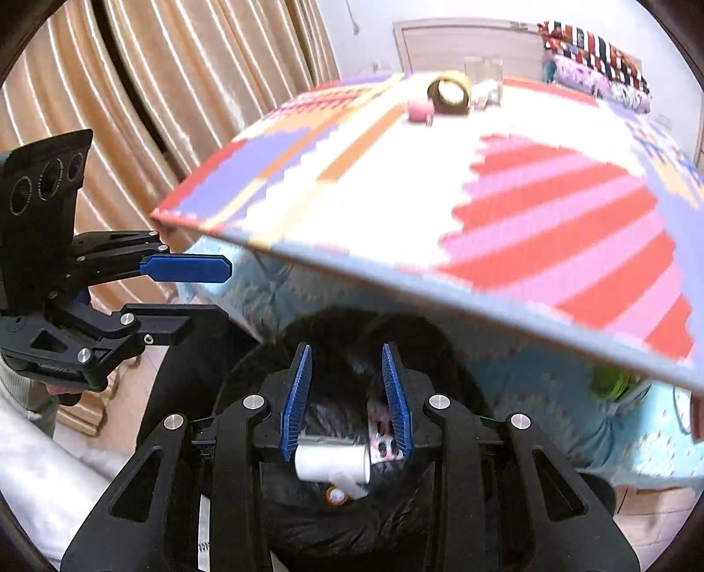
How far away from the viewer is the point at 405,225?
0.157 metres

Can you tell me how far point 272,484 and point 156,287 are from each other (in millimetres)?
1396

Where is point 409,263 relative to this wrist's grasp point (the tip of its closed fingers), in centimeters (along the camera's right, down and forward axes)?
(2.9, -4.9, 0.8)

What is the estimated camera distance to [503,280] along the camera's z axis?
117mm

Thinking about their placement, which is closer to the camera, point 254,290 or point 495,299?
point 495,299

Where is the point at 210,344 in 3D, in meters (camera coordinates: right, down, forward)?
(-0.223, 0.090, 0.381)

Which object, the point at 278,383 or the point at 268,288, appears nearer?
the point at 278,383

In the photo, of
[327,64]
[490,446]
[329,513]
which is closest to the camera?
[490,446]

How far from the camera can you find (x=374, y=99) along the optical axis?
0.335 meters

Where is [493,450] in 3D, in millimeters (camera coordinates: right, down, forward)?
(42, 48, 61)

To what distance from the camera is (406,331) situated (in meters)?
0.226

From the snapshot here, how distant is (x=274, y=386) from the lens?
0.089 meters

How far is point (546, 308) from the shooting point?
0.330 ft

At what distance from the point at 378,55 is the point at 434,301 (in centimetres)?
232.4

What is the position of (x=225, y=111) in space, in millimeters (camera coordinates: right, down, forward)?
(-709, -991, 1162)

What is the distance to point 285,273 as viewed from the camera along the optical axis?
0.572m

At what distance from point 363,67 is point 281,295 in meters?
2.177

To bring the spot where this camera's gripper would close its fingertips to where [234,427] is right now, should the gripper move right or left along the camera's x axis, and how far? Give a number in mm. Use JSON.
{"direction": "left", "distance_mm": 34}

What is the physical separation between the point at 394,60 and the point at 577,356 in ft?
7.567

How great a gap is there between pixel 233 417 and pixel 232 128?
5.411 feet

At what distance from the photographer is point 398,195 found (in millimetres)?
177

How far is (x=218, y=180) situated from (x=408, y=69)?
6.689 feet

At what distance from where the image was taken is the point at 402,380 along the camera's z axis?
3.60 inches

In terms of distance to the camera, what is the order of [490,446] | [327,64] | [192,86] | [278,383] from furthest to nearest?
[327,64]
[192,86]
[278,383]
[490,446]

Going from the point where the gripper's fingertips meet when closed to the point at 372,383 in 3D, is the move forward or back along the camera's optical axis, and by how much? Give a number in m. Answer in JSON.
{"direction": "forward", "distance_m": 0.080}

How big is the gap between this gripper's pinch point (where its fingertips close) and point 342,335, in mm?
108
